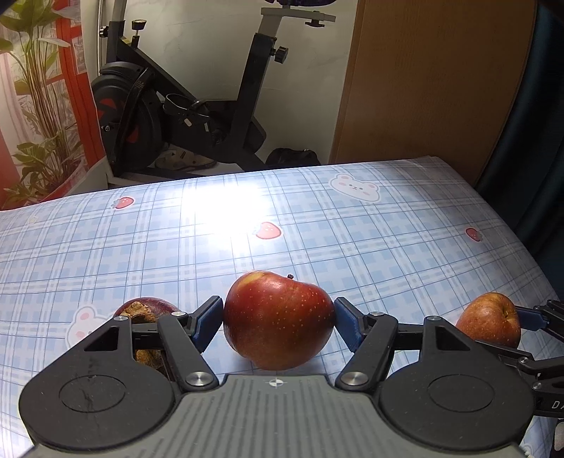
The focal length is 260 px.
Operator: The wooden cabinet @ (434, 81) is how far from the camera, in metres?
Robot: 0.326 metres
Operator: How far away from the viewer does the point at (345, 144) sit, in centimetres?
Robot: 46.6 centimetres
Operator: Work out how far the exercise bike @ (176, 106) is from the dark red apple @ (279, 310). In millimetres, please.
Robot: 669 millimetres
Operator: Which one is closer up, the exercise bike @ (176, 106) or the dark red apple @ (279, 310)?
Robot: The dark red apple
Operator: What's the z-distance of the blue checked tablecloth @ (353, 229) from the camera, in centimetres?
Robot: 27.4 centimetres
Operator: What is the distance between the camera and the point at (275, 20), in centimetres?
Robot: 54.7 centimetres
